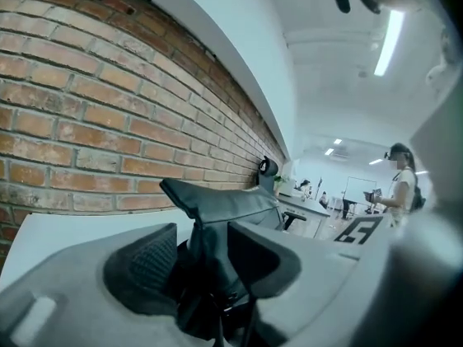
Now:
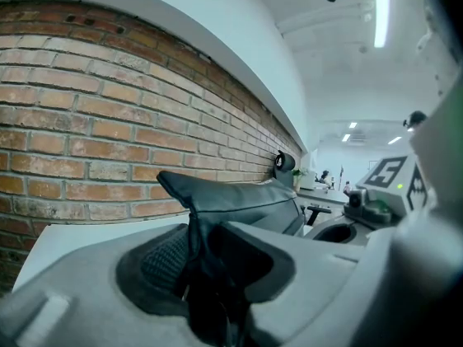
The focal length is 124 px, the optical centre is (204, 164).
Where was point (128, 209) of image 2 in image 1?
[114, 202]
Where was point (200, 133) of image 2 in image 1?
[194, 130]
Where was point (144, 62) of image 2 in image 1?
[149, 49]
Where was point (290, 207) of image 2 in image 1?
[273, 215]
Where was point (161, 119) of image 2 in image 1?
[157, 111]
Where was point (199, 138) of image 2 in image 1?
[193, 135]
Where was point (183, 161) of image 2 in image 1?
[174, 157]
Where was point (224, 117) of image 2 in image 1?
[219, 118]
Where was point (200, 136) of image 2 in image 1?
[194, 134]
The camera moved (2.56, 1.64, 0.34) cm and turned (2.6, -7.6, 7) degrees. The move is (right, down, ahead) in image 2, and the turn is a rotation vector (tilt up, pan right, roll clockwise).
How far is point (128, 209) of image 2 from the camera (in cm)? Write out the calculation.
Match in image 1: (114, 202)
Lens distortion: too large to triangulate
Depth by eye ~ 33.7 cm
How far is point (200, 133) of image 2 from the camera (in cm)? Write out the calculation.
Match in image 1: (194, 130)
Lens distortion: small
Corrected for the turn = (194, 130) rotated by (-2.6, 7.6, -7) degrees = (207, 137)
Parallax in x = 207 - 200 = 7 px, too small to triangulate
Depth by eye ~ 49.5 cm
